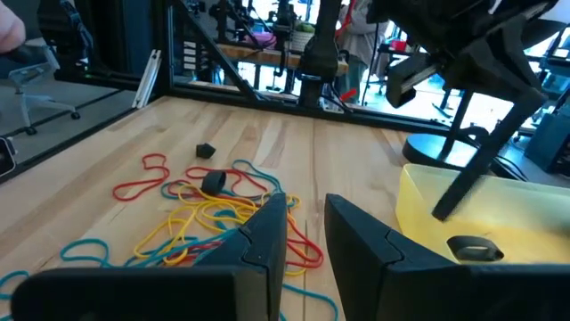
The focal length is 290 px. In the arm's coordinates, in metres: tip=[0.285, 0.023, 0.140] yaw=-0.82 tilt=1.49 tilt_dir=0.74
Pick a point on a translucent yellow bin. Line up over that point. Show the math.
Translucent yellow bin: at (513, 212)
Going straight down, the gripper lands: below the picture
Error right in the picture ~ 0.317 m
Error up in the picture ~ 0.233 m
Picture right, in the arm's axes = (cos(yaw), sin(yaw)) = (cos(-0.82), sin(-0.82)) = (0.682, -0.731)
Picture up, in the arm's axes = (-sin(yaw), cos(yaw)) = (0.731, 0.682)
Move = error right * picture right + error up * picture up = 0.317 * (0.682, -0.731) + 0.233 * (0.731, 0.682) = (0.387, -0.073) m
Target = tip + move = (0.285, 0.023) + (0.387, -0.073) = (0.672, -0.050) m
Length of the move = sqrt(0.387**2 + (-0.073)**2) = 0.394 m
Already lined up (within 0.02 m)? 0.394 >= 0.02, so no
